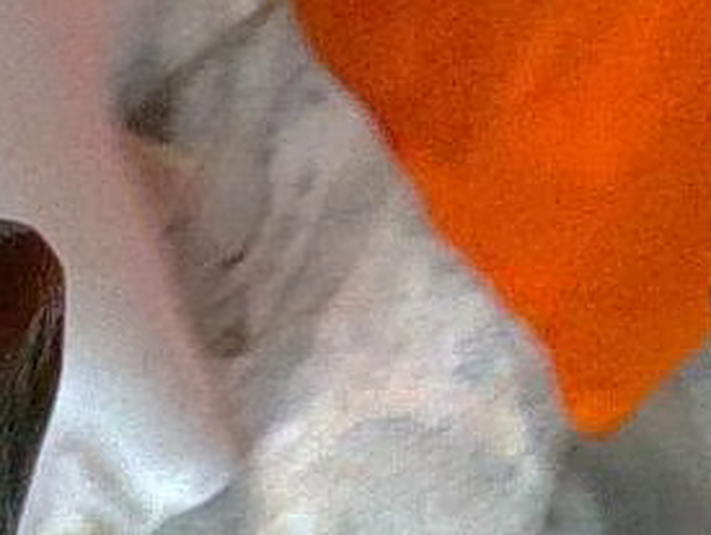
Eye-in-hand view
Question: what is distance of the surface at column 21, row 435 to the camera
Reply in plain English.
Answer: The camera is 0.091 m from the surface at column 21, row 435.

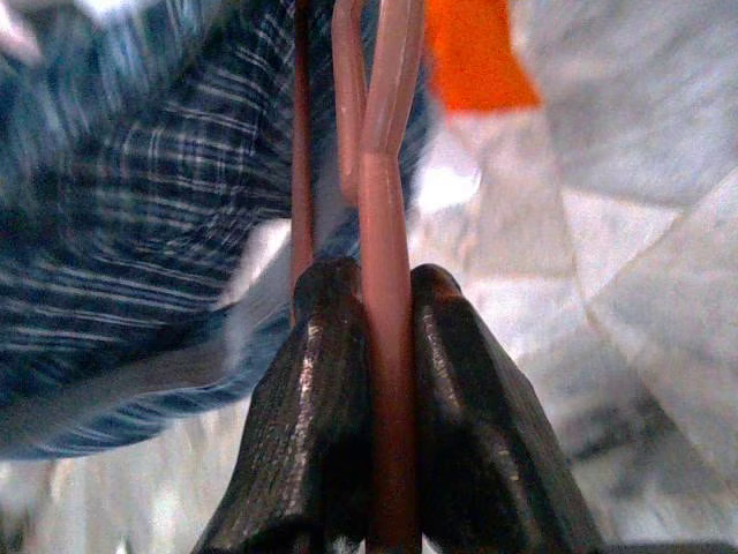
Question: what is distance of the surface at column 450, row 375 to the camera
Reply in plain English.
Answer: The camera is 0.062 m from the surface at column 450, row 375.

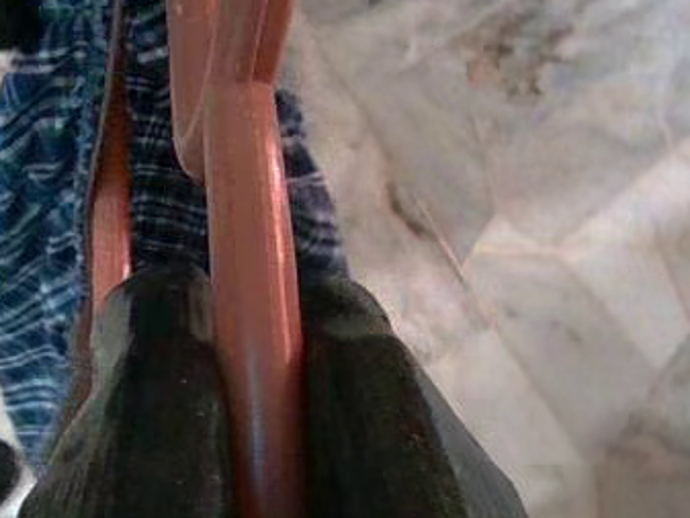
Question: what is distance of the surface at column 443, row 60 to the camera
Reply in plain English.
Answer: The camera is 1.127 m from the surface at column 443, row 60.

